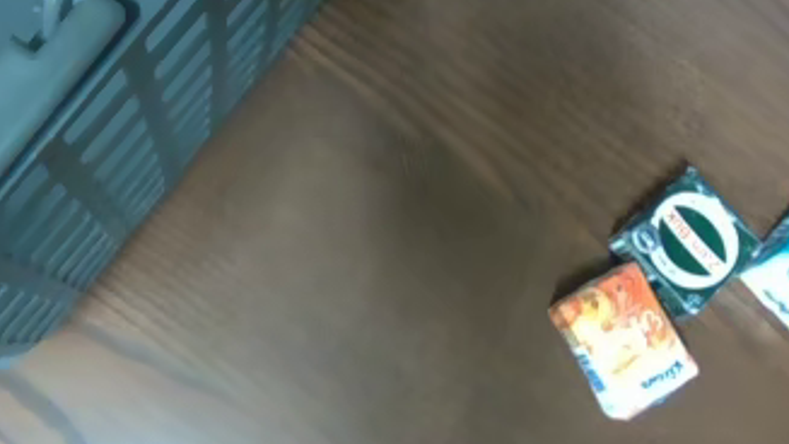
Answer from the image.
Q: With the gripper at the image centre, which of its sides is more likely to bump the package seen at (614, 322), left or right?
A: Right.
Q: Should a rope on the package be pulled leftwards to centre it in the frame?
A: Yes.
